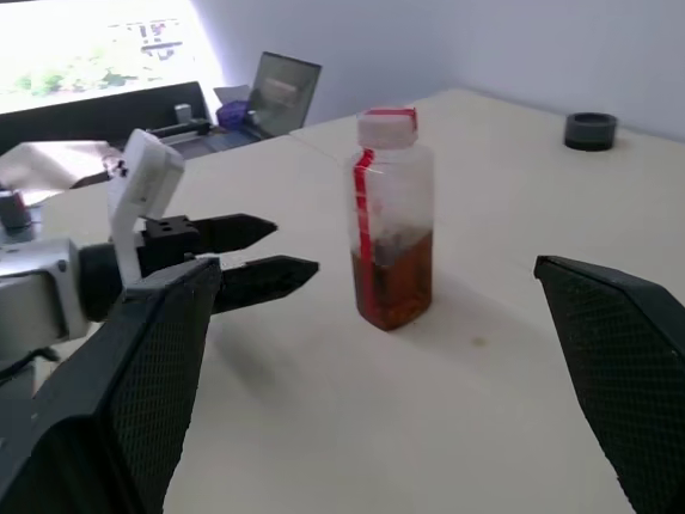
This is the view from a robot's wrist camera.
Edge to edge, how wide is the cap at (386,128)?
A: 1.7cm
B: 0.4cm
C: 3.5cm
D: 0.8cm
C: 3.5cm
